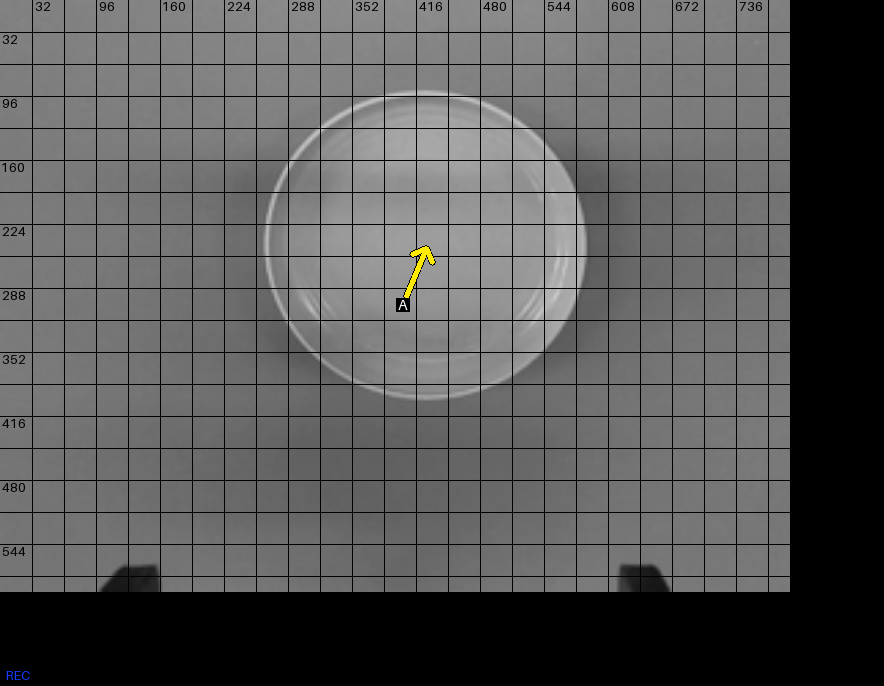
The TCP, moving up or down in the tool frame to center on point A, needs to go 6 cm up.
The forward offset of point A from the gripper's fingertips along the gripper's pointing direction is 34 cm.
